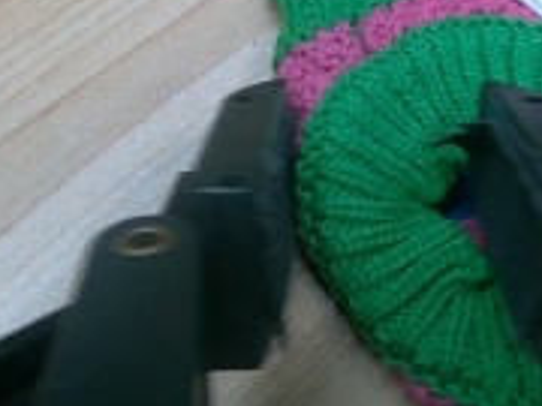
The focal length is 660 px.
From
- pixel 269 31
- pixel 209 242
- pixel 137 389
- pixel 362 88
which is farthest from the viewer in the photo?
pixel 269 31

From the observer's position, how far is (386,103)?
0.316 ft

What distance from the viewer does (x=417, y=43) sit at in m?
0.10

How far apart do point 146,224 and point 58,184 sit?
4.5cm

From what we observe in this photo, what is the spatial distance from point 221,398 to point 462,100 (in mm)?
58

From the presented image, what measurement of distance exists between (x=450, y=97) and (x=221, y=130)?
3.6cm

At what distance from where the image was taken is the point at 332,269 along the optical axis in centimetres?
9.1

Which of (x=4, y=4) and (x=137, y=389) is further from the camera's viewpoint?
(x=4, y=4)

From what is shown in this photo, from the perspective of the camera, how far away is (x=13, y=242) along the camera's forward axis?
0.368 feet

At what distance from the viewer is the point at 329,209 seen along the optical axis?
3.61 inches

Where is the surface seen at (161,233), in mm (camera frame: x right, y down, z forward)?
(-12, 3, 75)

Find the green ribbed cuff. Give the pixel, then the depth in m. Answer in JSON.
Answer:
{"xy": [377, 184], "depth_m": 0.093}

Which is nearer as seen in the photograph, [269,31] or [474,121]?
[474,121]

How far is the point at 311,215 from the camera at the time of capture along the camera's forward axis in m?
0.09

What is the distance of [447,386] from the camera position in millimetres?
85

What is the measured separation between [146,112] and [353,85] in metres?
0.04

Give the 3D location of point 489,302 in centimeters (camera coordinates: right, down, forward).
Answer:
(3.0, 1.3, 8.8)

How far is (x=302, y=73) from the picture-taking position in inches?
4.03
